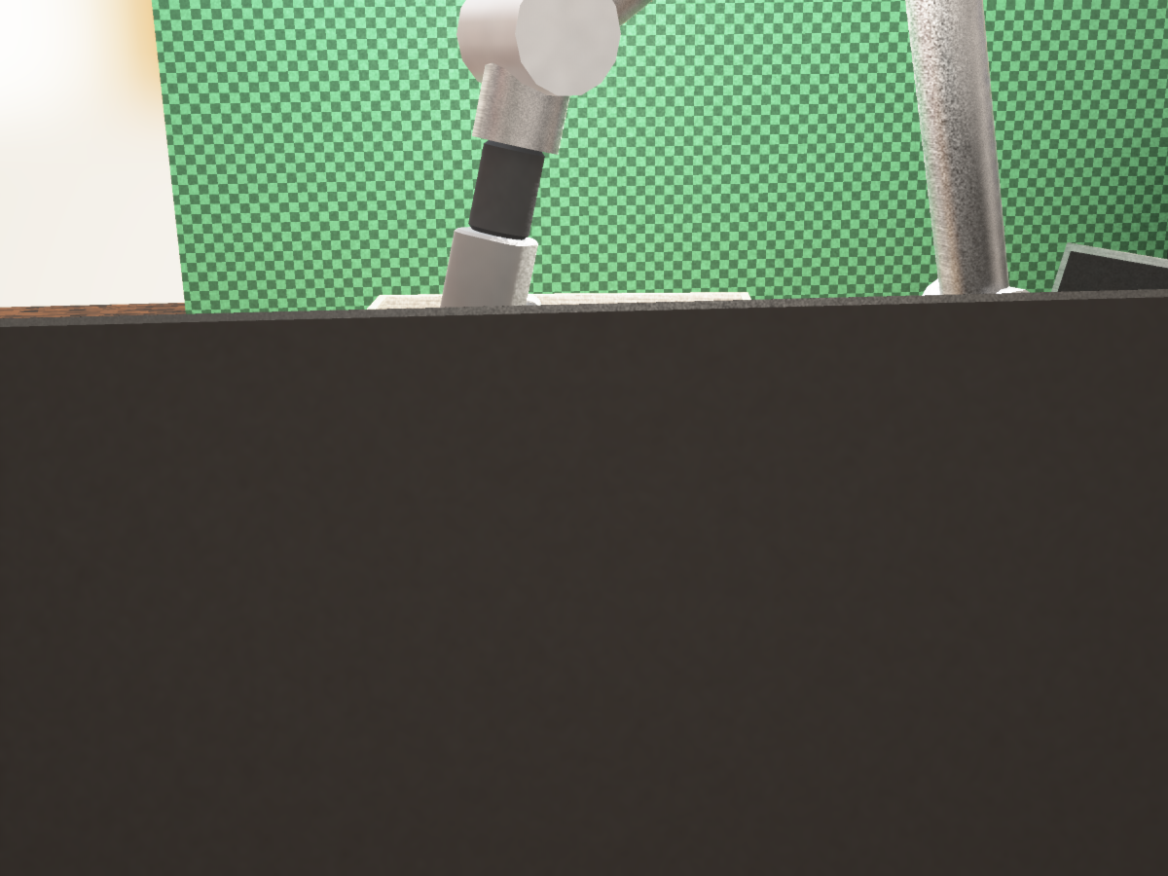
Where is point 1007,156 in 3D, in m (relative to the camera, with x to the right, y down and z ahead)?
(0.557, -0.370, 1.658)

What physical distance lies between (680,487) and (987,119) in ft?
1.71

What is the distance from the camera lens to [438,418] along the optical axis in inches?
24.98

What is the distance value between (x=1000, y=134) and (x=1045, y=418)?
3.633ft

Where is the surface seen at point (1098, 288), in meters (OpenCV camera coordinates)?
(0.572, -0.166, 1.402)

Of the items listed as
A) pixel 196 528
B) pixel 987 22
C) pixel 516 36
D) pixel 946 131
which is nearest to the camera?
pixel 196 528

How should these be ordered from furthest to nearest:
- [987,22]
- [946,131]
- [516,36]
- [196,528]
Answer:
[987,22] → [946,131] → [516,36] → [196,528]

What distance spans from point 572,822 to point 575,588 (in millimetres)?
144

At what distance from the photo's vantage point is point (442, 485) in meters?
0.65

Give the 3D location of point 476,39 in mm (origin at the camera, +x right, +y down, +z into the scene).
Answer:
(-67, -250, 791)

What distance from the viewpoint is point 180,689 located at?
26.39 inches

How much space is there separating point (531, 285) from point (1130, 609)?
42.62 inches

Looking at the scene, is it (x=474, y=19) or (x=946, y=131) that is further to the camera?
(x=946, y=131)

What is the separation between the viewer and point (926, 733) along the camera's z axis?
70.9 centimetres

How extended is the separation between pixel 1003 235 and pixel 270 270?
960 mm

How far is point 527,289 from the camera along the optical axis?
33.19 inches

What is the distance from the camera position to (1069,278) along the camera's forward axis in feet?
4.72

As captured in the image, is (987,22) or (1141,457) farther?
(987,22)

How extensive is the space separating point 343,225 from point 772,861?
3.674ft

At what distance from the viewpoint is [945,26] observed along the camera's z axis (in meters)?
0.96

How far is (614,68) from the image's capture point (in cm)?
159.1

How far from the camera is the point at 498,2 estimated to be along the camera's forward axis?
76.9 cm

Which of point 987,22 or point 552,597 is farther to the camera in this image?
point 987,22
